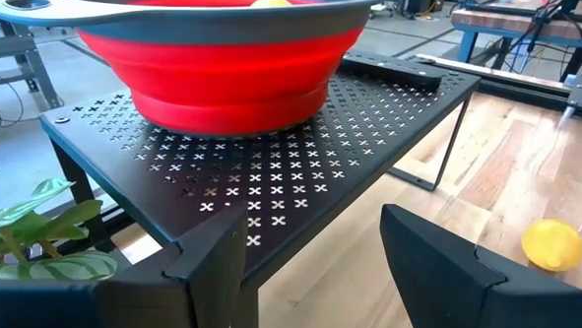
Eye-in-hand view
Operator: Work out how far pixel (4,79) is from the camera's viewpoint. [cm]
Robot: Approx. 241.3 cm
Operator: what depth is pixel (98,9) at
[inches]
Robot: Approx. 5.2 in
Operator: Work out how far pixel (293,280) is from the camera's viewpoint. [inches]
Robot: Approx. 11.2 in
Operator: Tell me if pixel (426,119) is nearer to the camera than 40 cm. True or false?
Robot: True
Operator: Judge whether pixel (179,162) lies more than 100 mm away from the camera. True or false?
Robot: True
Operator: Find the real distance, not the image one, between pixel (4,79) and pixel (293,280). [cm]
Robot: Approx. 316.5 cm
